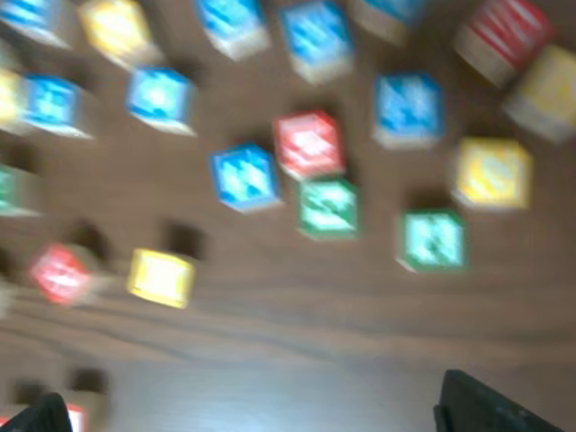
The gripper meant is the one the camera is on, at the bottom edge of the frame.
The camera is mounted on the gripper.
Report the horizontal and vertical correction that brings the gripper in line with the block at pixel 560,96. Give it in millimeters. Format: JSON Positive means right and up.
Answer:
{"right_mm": 172, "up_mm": 44}
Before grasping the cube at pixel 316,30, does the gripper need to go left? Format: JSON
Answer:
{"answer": false}
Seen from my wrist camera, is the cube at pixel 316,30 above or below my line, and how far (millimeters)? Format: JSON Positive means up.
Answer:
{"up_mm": 76}
